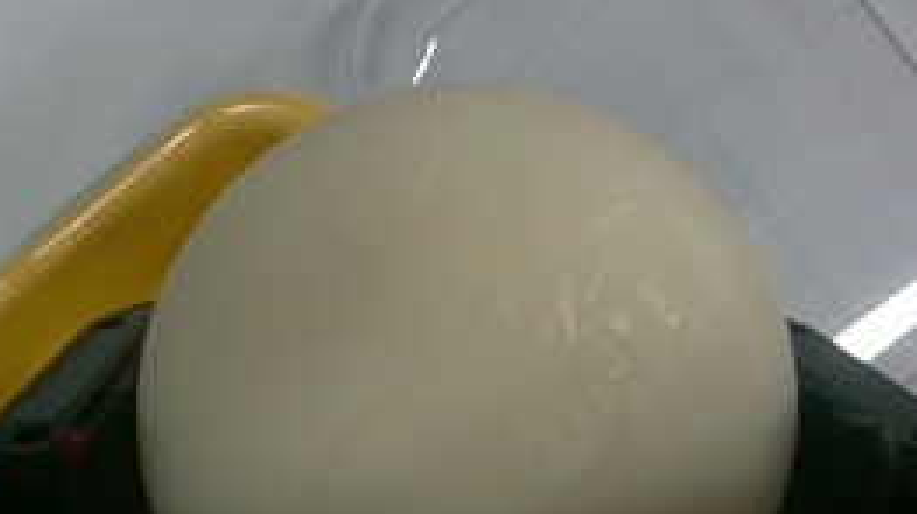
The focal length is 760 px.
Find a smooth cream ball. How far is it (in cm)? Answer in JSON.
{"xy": [467, 389], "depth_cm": 6.9}
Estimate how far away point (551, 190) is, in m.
0.071
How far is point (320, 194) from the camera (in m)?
0.074
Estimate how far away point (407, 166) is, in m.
0.073
